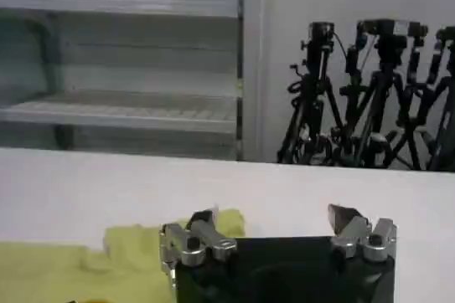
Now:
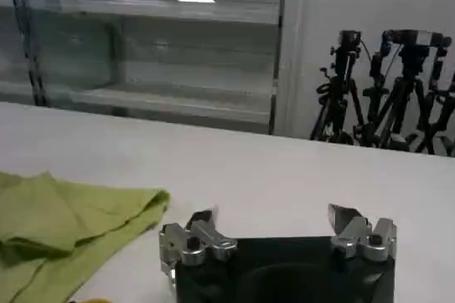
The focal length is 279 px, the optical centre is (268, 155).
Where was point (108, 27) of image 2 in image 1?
[37, 26]
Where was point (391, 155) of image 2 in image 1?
[389, 177]
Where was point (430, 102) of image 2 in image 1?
[409, 97]
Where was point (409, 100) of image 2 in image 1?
[388, 97]
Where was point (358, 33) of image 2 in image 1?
[331, 25]
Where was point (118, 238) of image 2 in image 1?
out of view
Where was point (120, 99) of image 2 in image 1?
[55, 114]
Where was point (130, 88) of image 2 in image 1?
[70, 98]
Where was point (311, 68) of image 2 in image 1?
[279, 64]
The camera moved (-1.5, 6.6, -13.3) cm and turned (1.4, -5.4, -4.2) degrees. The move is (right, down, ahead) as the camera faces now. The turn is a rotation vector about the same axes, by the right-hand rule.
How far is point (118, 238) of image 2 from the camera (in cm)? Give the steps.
In image 1: out of view, so can't triangulate
Depth ≈ 27.8 cm
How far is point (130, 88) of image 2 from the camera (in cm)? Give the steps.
In image 1: (70, 98)
Lens distortion: small
Without the rotation = (70, 98) rotated by (-1.4, 5.4, 4.2) degrees = (112, 96)
Shift in x = 112 − 130 = -18 px
Pixels from centre = 112 − 268 = -156 px
Depth = (focal length × move right − pixels from centre × move ahead) ÷ shift = (279 × (-1.5) − (-156) × (-13.3)) ÷ (-18) = (-418.5 − 2074.8) ÷ (-18) = -2493.3 ÷ (-18) = 138.5 cm
